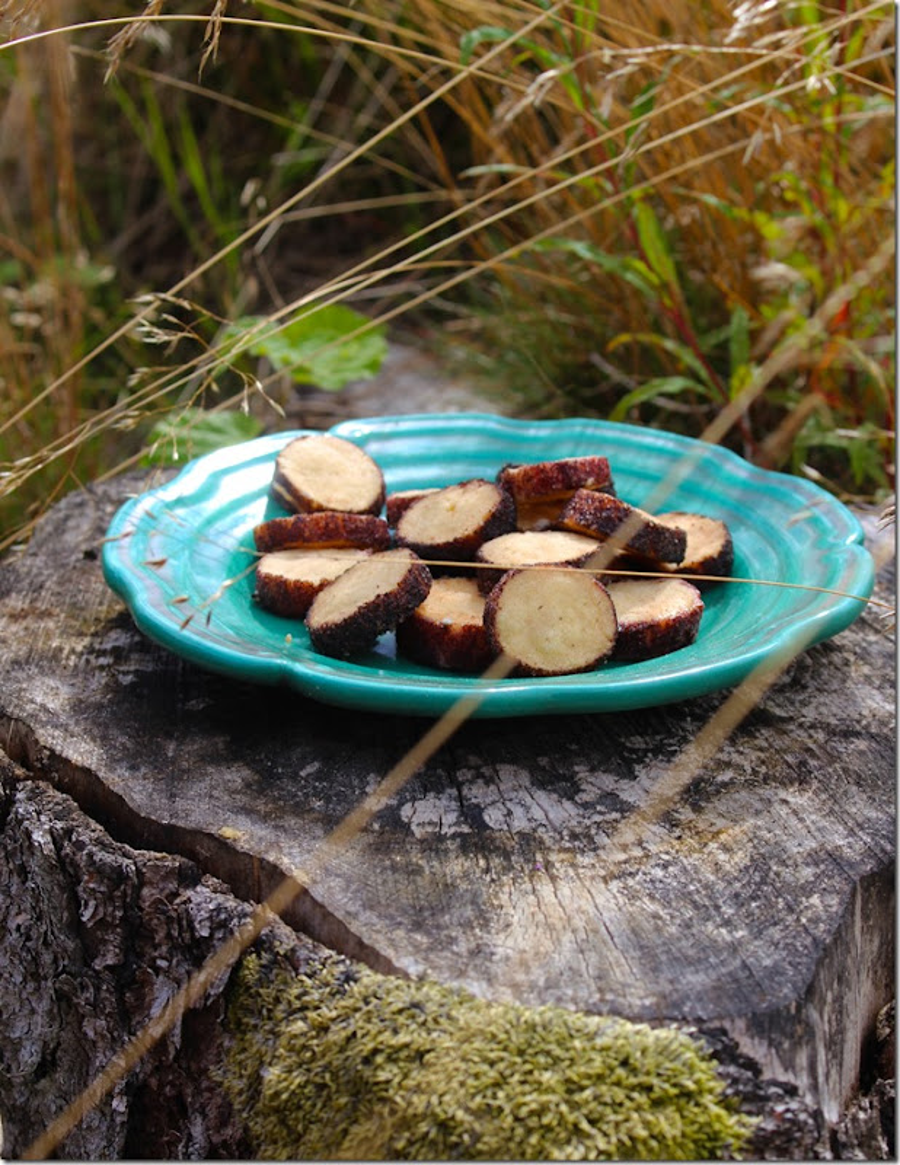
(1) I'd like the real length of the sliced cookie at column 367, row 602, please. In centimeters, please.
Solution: ~4.2 cm
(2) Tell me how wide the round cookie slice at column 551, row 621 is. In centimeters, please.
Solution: ~4.0 cm
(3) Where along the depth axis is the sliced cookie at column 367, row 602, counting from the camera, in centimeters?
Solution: ~59.8 cm
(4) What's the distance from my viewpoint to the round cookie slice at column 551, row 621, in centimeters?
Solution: ~59.7 cm
